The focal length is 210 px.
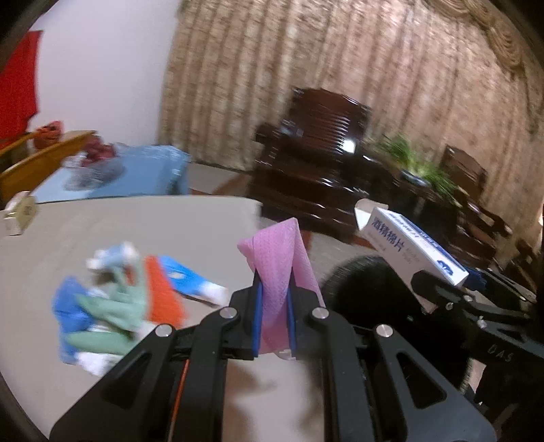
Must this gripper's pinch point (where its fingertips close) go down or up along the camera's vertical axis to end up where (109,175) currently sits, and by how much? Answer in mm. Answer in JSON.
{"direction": "up", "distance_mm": 186}

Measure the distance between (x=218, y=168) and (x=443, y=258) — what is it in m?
2.232

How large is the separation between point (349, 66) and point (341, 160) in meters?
0.950

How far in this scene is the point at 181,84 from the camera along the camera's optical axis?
5.959 ft

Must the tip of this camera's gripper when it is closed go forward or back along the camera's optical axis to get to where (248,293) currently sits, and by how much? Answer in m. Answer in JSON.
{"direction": "back", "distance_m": 0.039}

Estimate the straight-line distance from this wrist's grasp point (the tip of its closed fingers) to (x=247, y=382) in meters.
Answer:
0.162

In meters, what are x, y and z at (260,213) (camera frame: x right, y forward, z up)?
(-0.093, 1.469, 0.068)

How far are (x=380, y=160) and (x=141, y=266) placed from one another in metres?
1.299

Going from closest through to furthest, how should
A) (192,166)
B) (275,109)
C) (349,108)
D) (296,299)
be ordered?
(296,299) < (349,108) < (275,109) < (192,166)

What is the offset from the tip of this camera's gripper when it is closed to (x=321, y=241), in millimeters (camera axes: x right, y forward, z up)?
(305, 1194, -85)

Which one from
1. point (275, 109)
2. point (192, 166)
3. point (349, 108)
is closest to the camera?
point (349, 108)

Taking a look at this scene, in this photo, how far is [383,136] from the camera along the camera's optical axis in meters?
1.602

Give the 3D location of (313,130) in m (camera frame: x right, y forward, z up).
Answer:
(0.342, 1.646, 0.789)

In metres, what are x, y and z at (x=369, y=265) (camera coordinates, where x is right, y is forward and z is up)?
(0.180, 0.358, -0.080)

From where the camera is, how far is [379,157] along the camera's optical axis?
1.169 meters

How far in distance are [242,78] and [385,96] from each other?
4.597 ft

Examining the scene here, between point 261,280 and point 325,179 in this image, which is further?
point 325,179

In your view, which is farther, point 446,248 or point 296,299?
point 446,248

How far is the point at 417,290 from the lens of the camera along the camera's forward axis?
117mm

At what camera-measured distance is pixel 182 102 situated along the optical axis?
191.7 centimetres

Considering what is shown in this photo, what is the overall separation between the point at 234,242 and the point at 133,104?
214.7cm

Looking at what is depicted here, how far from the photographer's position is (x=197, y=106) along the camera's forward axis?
1.916 m

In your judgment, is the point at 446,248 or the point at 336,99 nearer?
the point at 446,248

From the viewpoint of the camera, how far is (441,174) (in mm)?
1400

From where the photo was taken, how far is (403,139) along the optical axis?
1.366 m

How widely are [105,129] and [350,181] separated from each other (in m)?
2.135

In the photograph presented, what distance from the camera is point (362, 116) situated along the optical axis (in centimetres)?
149.3
